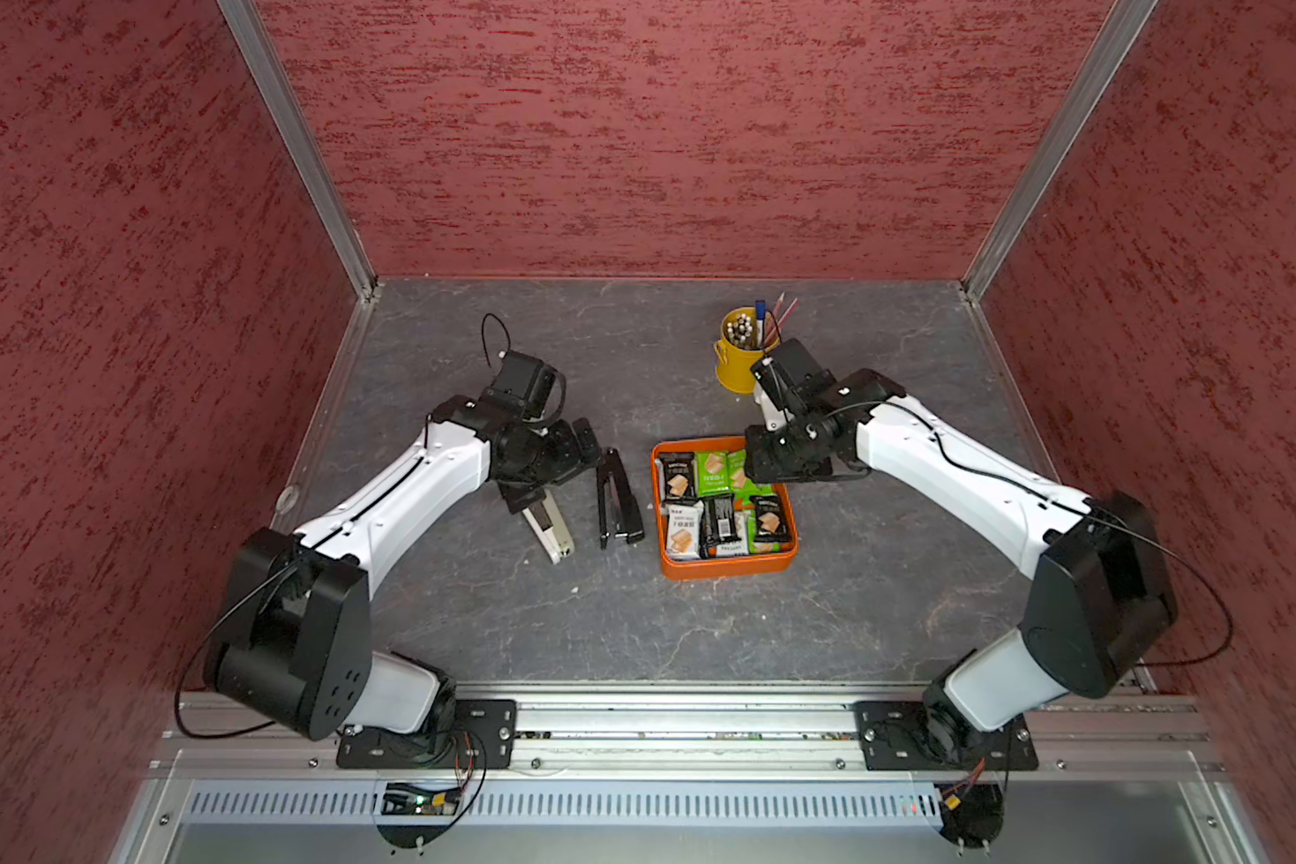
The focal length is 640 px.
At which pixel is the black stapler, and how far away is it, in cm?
(619, 518), 90.8 cm
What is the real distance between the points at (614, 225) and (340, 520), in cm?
79.0
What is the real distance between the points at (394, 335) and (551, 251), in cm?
32.7
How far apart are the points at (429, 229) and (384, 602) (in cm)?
64.7
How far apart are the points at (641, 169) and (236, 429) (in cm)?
72.1
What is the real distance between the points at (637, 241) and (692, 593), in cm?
63.1
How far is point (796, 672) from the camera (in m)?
0.805
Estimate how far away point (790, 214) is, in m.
1.156
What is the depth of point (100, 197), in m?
0.658
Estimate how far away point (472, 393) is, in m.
1.074
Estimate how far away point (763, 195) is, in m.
1.119
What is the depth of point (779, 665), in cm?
81.1
